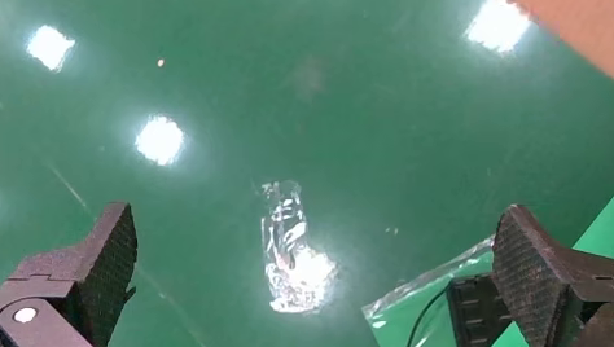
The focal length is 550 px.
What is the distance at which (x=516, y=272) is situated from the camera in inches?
5.74

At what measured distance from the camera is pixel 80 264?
0.120 metres

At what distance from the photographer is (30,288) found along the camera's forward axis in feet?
0.361

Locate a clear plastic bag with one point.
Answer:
(430, 323)

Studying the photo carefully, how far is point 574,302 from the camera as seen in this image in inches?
4.67

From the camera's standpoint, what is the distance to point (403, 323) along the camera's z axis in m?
0.301

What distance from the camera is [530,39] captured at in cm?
31.6

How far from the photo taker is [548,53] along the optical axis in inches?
12.20

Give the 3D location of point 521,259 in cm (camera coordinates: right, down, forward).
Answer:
(5.3, 2.2, 14.3)

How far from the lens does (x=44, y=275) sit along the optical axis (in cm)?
11.5
